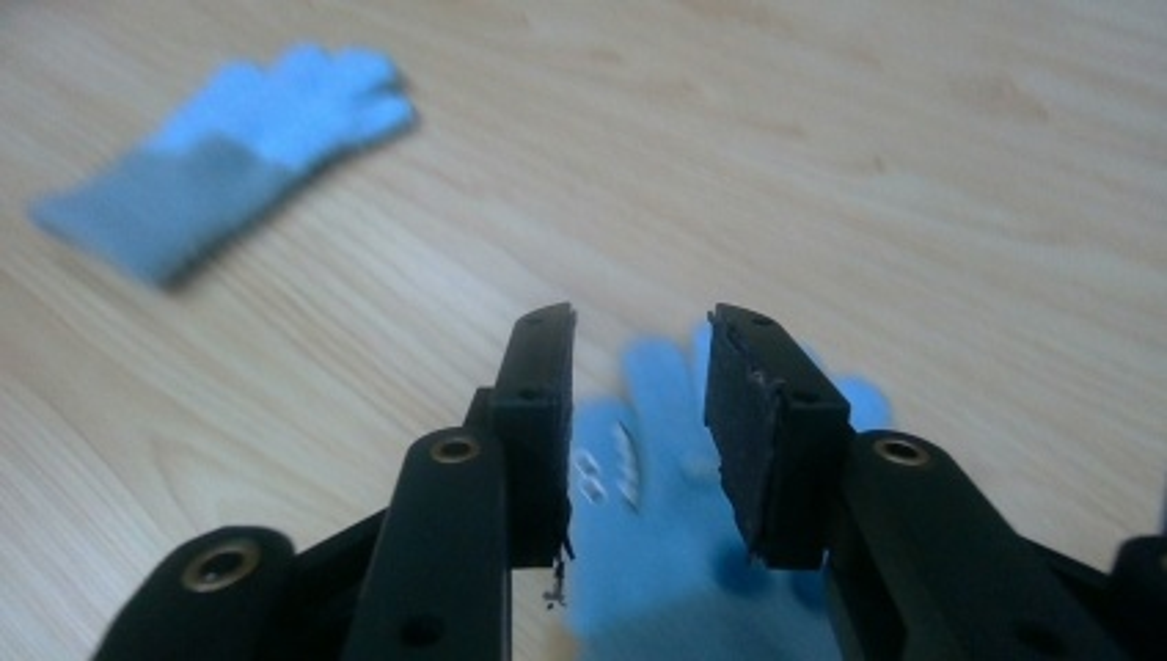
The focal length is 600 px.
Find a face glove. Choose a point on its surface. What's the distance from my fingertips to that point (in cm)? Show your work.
Where the fingertips would meet: pixel (629, 364), depth ~ 11.2 cm
Face glove: pixel (282, 117), depth ~ 22.9 cm
Ahead = object depth - fingertip depth = 22.9 - 11.2 = 11.7 cm
Right of the fingertips ~ -12.4 cm
Down from the fingertips ~ -8.8 cm
Straight-line distance = sqrt(ahead**2 + right**2 + down**2) = sqrt(11.7**2 + (-12.4)**2 + (-8.8)**2) = 19.2 cm
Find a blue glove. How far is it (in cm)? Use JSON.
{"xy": [675, 599], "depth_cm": 14.1}
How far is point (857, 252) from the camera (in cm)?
20.6
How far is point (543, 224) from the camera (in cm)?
21.4
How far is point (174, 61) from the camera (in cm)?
26.3
